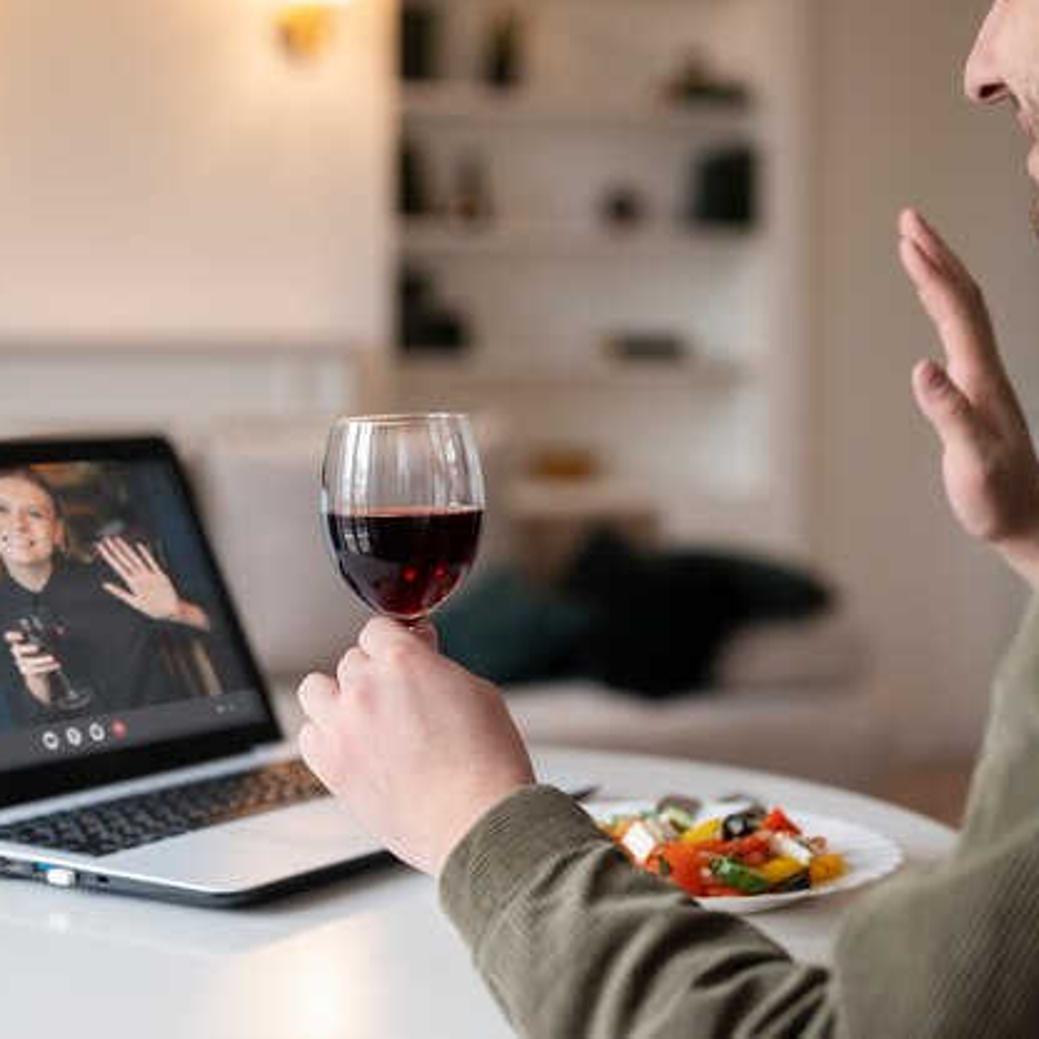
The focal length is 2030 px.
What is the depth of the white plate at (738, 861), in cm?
131.3
